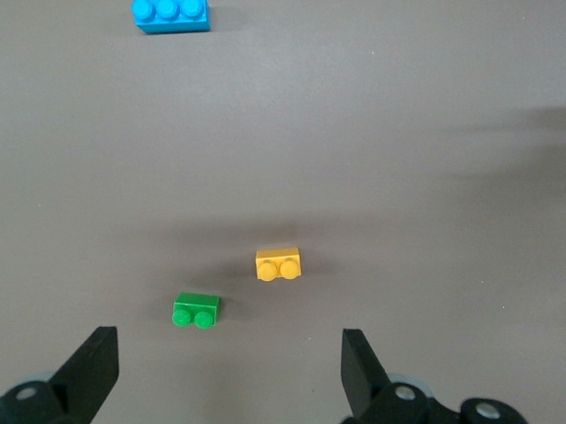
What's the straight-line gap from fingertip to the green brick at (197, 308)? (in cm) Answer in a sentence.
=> Measured at the fingertips, my distance to the green brick at (197, 308) is 38.9 cm.
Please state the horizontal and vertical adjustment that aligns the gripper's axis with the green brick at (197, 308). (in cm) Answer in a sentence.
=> The sideways and vertical offset from the gripper's axis to the green brick at (197, 308) is 7.2 cm left and 13.2 cm down.
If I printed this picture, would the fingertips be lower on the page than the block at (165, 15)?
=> Yes.
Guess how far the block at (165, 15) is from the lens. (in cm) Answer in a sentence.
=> The distance from the camera to the block at (165, 15) is 47.5 cm.
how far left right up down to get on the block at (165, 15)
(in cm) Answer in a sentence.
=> Getting the TCP in line with the block at (165, 15) takes 10.4 cm left and 25.8 cm up.
